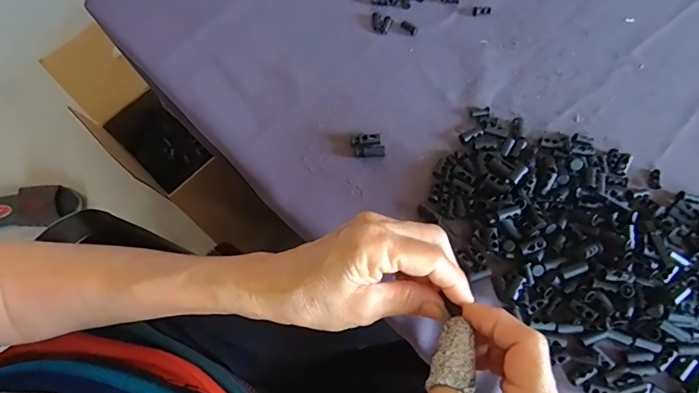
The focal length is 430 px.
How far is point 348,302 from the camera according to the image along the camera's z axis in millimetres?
238

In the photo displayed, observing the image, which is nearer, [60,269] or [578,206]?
[60,269]

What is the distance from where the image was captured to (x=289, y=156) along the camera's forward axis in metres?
0.349

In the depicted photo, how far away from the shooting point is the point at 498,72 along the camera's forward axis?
38.1 centimetres

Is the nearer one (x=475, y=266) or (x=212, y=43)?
(x=475, y=266)

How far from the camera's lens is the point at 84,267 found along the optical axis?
0.891 ft

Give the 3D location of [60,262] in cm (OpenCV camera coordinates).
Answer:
(-18.5, 4.2, 27.2)

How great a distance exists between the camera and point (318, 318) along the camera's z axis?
24.3 cm

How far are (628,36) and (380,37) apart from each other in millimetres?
231

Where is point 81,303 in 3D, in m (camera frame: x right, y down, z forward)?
(-0.166, 0.066, 0.264)

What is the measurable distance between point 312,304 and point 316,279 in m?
0.015

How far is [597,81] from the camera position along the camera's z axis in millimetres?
379

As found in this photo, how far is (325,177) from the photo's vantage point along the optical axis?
34.5 cm

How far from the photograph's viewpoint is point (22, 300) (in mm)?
261

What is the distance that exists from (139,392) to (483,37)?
39.9 centimetres

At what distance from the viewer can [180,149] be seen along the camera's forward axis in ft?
2.531

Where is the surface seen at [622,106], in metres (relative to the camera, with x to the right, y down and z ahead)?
(0.237, -0.078, 0.370)

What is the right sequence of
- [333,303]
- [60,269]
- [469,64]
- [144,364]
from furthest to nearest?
[469,64]
[144,364]
[60,269]
[333,303]

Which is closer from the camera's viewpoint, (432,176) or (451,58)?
(432,176)

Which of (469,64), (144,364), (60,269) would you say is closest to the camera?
(60,269)

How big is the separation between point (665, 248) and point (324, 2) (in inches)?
13.95

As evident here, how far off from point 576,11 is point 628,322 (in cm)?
28.6

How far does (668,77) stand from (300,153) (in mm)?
335
